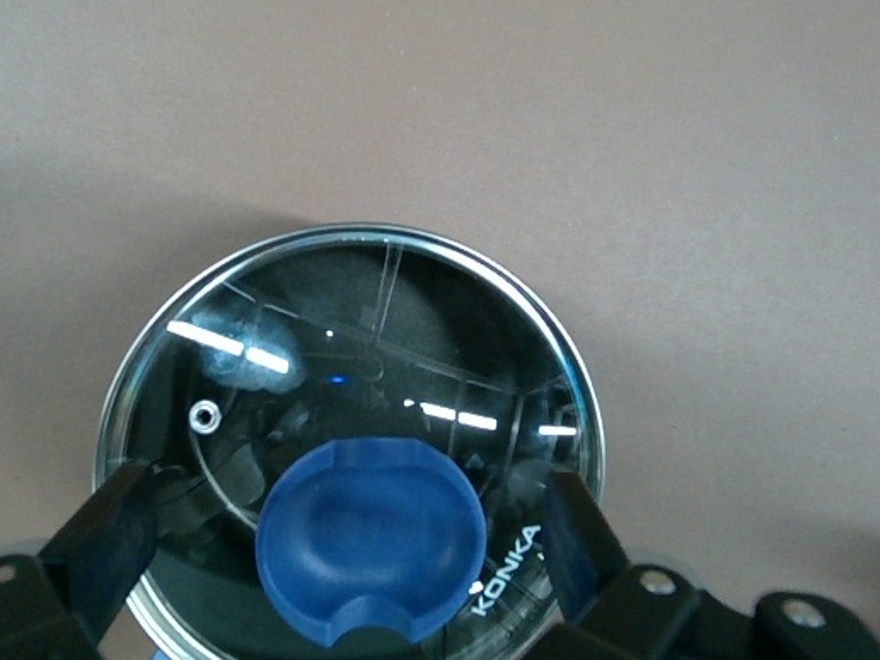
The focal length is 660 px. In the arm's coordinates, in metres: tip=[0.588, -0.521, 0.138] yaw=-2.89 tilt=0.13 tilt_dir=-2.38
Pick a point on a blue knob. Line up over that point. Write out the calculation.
Blue knob: pixel (370, 534)
Spot straight below the gripper: (348, 488)
Offset right in the image ≈ 0.006 m
Offset up in the image ≈ -0.014 m
Image right, in the arm's axes = (cos(yaw), sin(yaw)) = (cos(-2.89), sin(-2.89)) = (-0.969, -0.249)
Image up, in the arm's axes = (-sin(yaw), cos(yaw)) = (0.249, -0.969)
Move = offset right × image right + offset up × image up = 0.006 × (-0.969, -0.249) + (-0.014) × (0.249, -0.969) = (-0.009, 0.012) m
Target = tip + move = (0.588, -0.521) + (-0.009, 0.012) = (0.579, -0.509) m
Distance to move = √((-0.009)² + 0.012²) = 0.015 m
Lined up already (within 0.02 m)? 0.015 < 0.02, so yes
